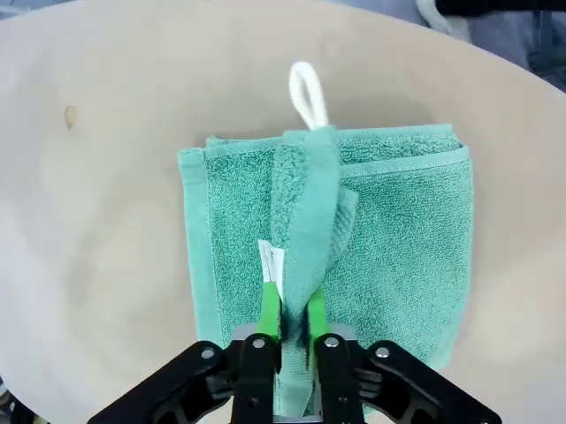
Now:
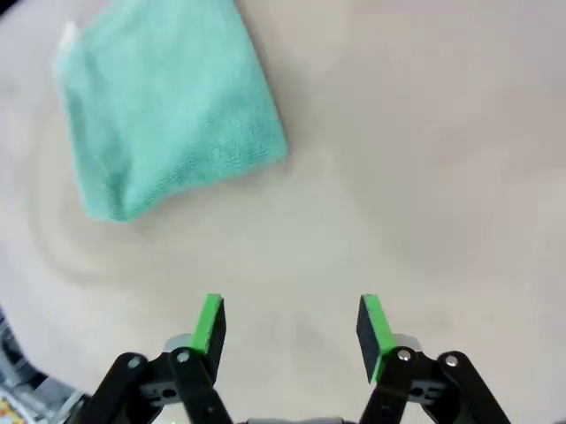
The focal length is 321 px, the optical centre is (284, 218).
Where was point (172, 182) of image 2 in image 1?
hidden
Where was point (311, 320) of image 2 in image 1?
out of view
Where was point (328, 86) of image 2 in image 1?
[488, 317]
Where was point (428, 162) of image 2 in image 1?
[513, 370]
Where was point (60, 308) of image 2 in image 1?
[79, 384]
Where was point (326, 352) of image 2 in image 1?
out of view
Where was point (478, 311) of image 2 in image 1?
out of view
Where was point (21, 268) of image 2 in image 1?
[30, 327]
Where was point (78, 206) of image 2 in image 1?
[160, 326]
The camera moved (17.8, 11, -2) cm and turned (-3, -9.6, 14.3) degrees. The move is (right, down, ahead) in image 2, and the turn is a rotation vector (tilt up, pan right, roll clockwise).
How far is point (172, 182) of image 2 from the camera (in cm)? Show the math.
Match in image 1: hidden, so can't triangulate
Depth ≈ 21.5 cm
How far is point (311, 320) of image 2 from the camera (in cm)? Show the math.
Match in image 1: out of view, so can't triangulate
Depth ≈ 27.8 cm
